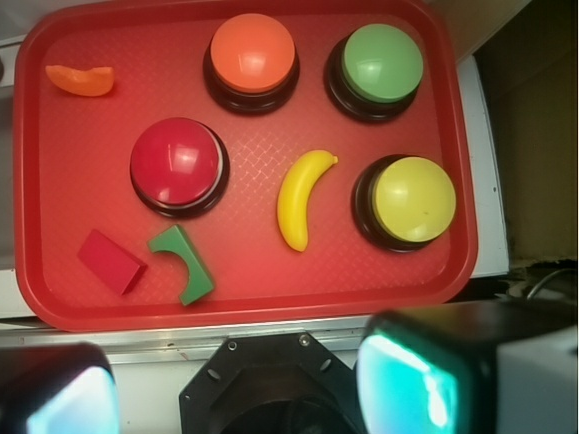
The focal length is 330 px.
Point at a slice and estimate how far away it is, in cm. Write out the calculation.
Location: (81, 78)
Opposite edges: (49, 80), (113, 83)
Apparent span = sqrt((113 - 49)^2 + (83 - 80)^2) = 64 px
Actual span: about 5.8 cm
Distance = focal length * actual span / apparent span = 330 * 5.8 / 64 = 29.9 cm
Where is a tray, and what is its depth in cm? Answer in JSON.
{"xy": [238, 295], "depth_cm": 29.4}
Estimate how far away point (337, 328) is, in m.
0.29
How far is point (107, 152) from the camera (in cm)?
30.0
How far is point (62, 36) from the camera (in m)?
0.30
